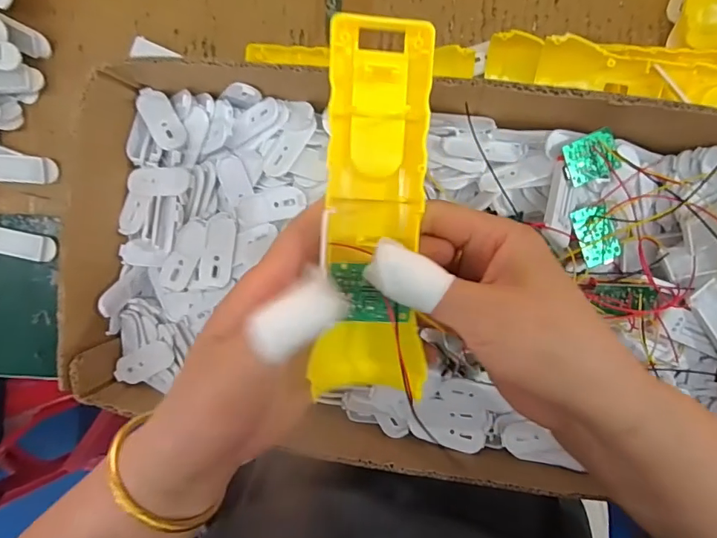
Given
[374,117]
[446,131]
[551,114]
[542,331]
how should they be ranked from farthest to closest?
[446,131], [551,114], [374,117], [542,331]

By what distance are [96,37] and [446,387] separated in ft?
1.23

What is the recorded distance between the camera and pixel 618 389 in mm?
170

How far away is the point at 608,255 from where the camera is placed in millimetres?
268

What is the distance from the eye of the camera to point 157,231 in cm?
32.6

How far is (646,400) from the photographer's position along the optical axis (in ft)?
0.56

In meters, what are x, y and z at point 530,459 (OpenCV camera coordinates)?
(0.109, 0.120, 0.282)

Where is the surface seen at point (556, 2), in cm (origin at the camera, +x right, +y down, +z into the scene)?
(14.6, -19.6, 32.8)

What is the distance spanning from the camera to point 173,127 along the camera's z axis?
32.3 cm

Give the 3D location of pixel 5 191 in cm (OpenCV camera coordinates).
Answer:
(-27.5, -6.1, 38.9)

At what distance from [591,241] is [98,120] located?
312 millimetres

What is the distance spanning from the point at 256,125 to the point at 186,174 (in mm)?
58

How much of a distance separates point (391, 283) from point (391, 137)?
0.220 feet

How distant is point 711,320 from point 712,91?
142mm

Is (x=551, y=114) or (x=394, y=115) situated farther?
(x=551, y=114)

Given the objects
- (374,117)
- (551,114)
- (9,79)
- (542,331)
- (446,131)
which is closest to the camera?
(542,331)

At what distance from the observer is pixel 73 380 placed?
1.011ft

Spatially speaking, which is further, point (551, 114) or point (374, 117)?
point (551, 114)

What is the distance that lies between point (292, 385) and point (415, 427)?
0.405 ft

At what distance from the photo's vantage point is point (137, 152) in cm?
32.7

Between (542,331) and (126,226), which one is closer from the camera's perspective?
(542,331)

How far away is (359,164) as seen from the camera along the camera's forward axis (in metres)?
0.20

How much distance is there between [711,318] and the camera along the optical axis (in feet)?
0.84
